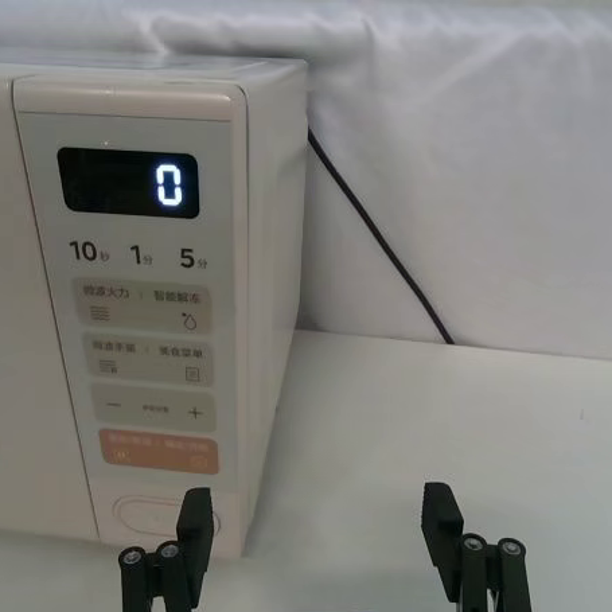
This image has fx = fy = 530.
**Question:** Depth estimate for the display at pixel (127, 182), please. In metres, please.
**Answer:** Approximately 0.194 m.

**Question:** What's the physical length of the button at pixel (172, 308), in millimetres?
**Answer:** Approximately 57 mm.

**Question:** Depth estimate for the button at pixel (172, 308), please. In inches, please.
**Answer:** Approximately 8.6 in.

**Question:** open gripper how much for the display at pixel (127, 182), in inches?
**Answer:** Approximately 0.9 in.

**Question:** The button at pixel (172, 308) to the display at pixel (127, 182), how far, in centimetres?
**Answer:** Approximately 5.3 cm.

